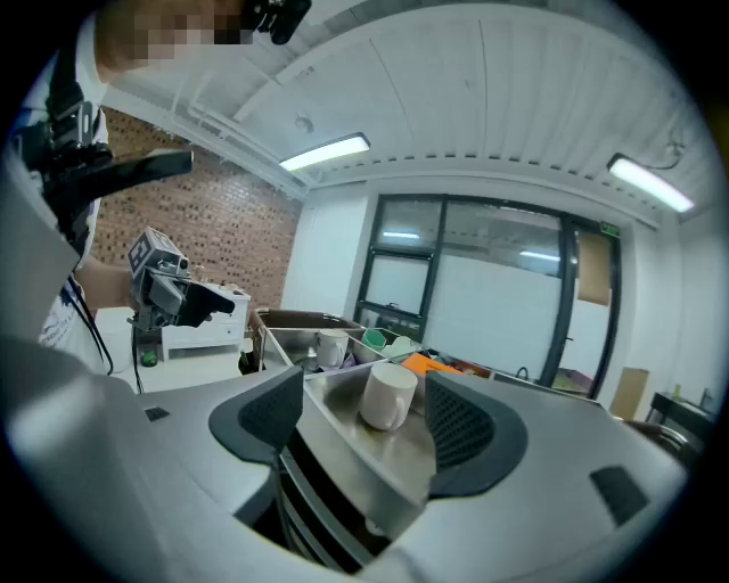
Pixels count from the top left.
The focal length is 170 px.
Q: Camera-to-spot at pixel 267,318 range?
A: The spot at pixel 267,318 sits about 0.65 m away.
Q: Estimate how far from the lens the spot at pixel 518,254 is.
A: Somewhere near 1.60 m.
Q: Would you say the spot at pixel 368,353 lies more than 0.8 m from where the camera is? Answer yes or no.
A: no
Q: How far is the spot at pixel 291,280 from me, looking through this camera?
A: 2.79 m from the camera.
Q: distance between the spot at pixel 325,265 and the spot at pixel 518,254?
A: Around 2.55 m.
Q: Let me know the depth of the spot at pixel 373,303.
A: Estimated at 2.39 m.
